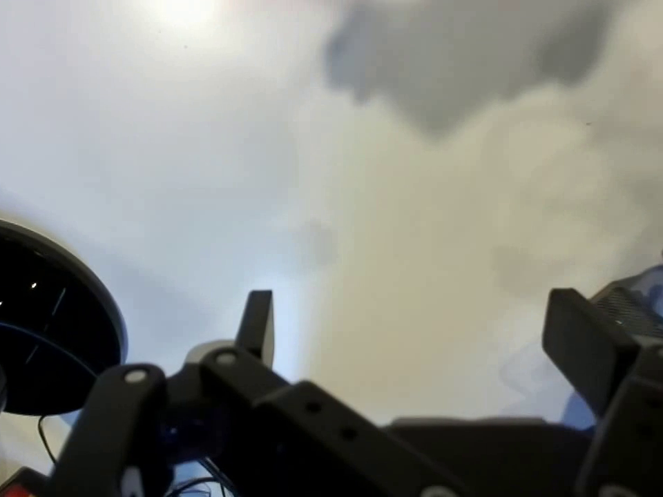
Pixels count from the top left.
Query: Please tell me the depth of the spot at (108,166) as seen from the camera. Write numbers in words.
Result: three hundred sixty-one millimetres
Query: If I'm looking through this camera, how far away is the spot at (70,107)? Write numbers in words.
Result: three hundred thirty-eight millimetres
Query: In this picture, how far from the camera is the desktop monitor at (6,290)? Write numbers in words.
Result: three hundred ninety-three millimetres
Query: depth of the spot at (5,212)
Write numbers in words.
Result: three hundred seventy-three millimetres
